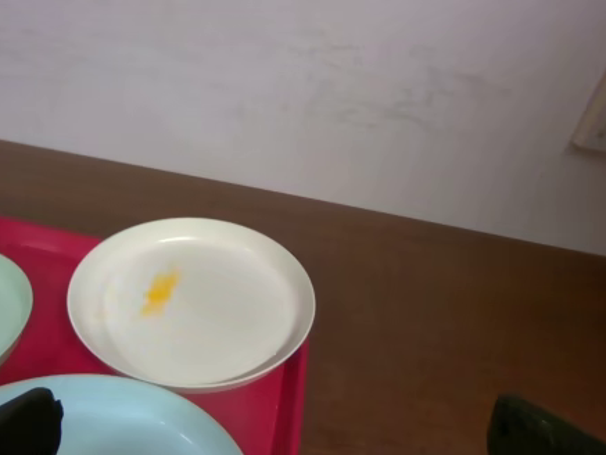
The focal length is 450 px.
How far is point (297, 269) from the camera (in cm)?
39.3
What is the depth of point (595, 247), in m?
0.623
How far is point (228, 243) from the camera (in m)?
0.422
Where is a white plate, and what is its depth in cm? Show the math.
Pixel: (190, 300)
Edge pixels: (68, 304), (314, 304)
Apparent span = 314 - 68 = 246 px
Real span ≈ 18.5 cm
Depth = focal length * real span / apparent span = 450 * 18.5 / 246 = 33.8 cm
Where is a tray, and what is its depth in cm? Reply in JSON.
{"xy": [255, 409], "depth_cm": 29.4}
